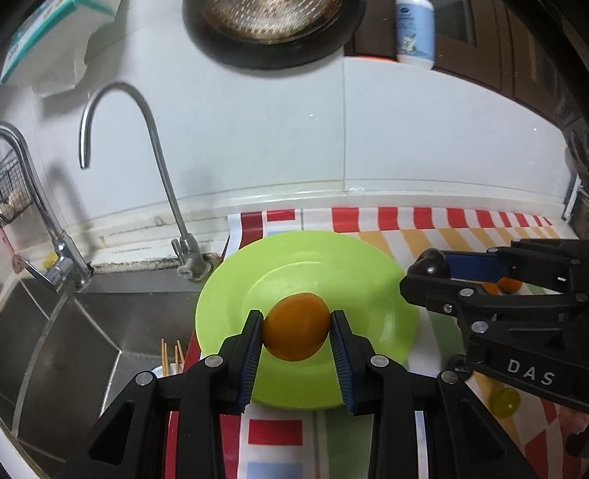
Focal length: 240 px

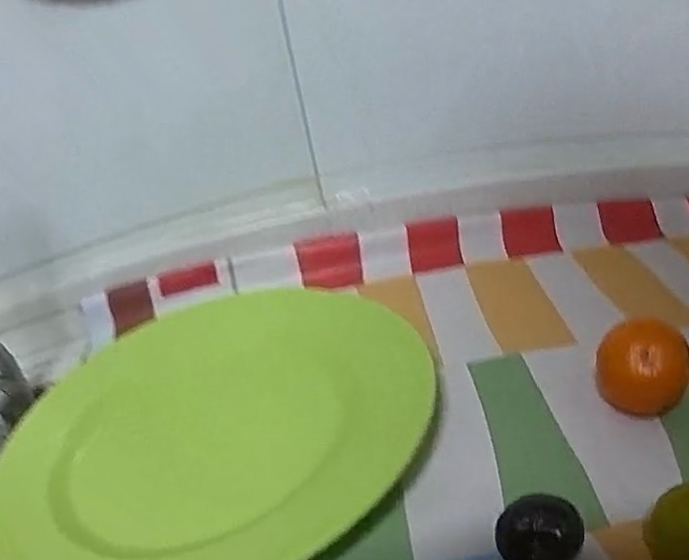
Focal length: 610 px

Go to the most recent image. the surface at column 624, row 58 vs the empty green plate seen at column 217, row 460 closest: empty green plate seen at column 217, row 460
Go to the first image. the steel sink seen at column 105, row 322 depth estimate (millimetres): 336
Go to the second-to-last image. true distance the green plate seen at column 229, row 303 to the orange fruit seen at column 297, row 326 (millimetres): 149
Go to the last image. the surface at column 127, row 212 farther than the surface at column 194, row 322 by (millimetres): 56
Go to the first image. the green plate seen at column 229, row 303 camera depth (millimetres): 232
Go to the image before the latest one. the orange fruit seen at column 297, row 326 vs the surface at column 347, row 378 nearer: surface at column 347, row 378
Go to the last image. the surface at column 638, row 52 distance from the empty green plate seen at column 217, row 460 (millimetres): 374
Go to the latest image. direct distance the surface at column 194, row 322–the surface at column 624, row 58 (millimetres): 331
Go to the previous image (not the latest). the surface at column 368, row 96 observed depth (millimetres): 271
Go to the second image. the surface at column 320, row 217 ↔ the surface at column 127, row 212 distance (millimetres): 133
